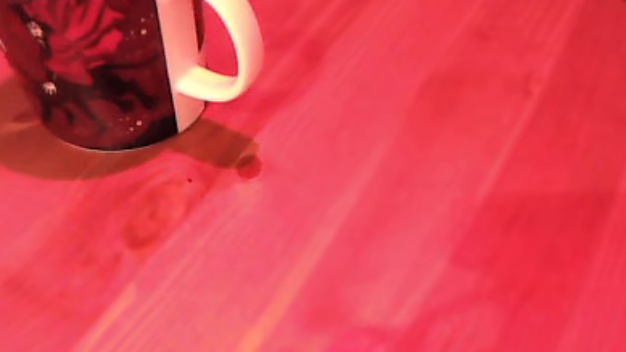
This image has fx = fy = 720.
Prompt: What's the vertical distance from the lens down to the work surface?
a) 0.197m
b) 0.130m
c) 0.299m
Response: a

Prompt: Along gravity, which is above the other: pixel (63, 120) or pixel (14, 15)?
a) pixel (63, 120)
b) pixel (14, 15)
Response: b

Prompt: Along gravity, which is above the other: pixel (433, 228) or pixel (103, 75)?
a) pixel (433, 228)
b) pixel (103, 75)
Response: b

